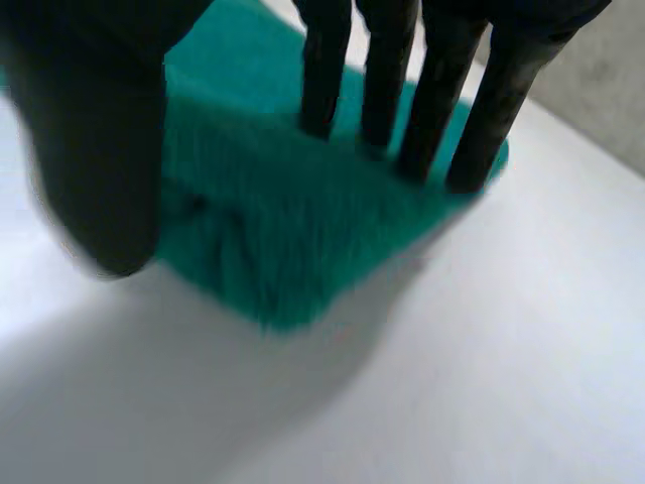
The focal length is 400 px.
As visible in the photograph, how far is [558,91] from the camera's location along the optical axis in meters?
0.55

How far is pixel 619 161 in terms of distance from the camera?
0.53m

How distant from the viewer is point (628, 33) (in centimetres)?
48.8

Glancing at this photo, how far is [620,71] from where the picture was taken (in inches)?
19.85

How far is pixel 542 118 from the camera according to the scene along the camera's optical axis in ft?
1.73

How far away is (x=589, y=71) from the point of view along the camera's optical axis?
0.52 meters

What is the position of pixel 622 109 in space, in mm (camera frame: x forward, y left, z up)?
(517, -399, 170)

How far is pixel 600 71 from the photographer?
0.52 meters

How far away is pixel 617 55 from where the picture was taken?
1.644 ft

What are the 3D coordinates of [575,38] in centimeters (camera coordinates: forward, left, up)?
(51.9, -33.9, 26.4)

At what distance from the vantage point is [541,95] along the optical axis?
0.56 m
